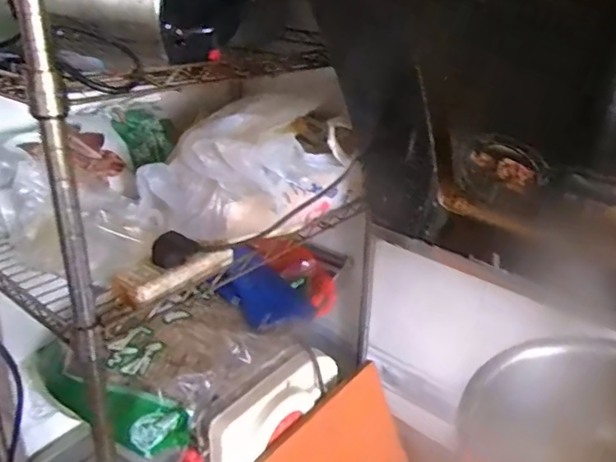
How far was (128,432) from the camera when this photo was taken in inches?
28.14

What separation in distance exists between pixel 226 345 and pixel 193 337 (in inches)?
1.81

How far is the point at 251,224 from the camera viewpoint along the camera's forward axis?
2.165 ft

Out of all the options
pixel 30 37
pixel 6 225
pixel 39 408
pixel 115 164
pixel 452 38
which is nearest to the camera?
pixel 30 37

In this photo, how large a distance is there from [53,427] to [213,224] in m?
0.52

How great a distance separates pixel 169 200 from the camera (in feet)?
2.17

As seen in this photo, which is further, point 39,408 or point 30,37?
point 39,408

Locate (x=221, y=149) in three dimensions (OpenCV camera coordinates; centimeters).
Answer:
(-8.5, -8.7, 55.6)

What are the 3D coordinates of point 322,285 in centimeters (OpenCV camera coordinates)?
(3.1, 8.7, 89.7)

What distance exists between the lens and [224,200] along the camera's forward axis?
61.7cm

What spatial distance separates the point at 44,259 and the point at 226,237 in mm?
189

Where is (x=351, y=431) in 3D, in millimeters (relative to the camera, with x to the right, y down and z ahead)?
(76, 315, 875)

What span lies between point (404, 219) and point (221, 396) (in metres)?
0.35

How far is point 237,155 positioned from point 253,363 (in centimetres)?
36.1

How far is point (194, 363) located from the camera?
0.76 meters

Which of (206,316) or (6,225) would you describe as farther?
(206,316)

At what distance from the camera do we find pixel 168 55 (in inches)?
18.41

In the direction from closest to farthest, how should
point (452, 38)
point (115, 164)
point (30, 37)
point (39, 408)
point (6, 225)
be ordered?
1. point (30, 37)
2. point (452, 38)
3. point (6, 225)
4. point (115, 164)
5. point (39, 408)

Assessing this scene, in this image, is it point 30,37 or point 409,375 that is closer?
point 30,37

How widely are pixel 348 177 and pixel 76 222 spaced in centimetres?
36.5

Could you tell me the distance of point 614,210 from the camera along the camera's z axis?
1.490ft

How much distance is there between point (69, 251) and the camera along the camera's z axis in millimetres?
481

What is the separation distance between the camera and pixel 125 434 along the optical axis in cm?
71.3
